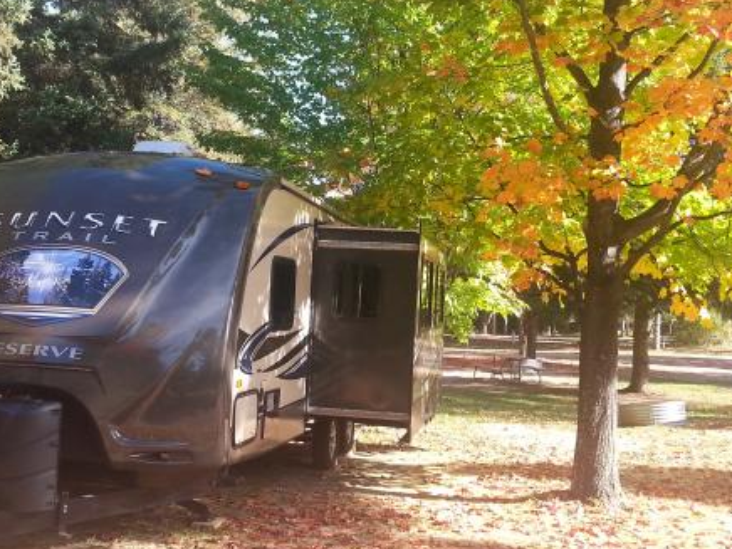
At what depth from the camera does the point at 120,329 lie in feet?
19.9

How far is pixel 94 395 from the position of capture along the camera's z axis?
19.7 ft

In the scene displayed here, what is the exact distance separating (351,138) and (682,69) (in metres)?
6.02

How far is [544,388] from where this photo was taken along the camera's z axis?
77.5 feet

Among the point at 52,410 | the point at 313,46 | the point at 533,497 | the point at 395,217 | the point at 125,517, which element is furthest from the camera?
the point at 313,46

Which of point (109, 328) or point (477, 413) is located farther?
point (477, 413)

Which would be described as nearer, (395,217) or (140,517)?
(140,517)

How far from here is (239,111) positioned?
1586 centimetres

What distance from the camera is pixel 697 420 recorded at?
17063 mm

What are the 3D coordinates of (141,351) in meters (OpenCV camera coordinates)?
(-1.49, 0.51, 6.09)

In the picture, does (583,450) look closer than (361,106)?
Yes

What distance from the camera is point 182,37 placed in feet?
71.4

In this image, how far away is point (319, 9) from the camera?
14.3 meters

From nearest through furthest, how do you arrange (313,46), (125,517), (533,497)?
(125,517) < (533,497) < (313,46)

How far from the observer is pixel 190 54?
882 inches

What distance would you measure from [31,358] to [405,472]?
5.47 metres

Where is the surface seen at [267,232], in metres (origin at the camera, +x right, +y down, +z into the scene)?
(-0.79, -0.34, 7.35)

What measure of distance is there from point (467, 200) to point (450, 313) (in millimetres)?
9701

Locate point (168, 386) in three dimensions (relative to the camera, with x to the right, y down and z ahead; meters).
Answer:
(-1.32, 0.75, 6.11)

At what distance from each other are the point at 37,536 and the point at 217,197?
285cm

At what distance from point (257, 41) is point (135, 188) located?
9.49 metres

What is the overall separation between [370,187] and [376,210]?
793mm

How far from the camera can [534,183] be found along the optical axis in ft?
26.0
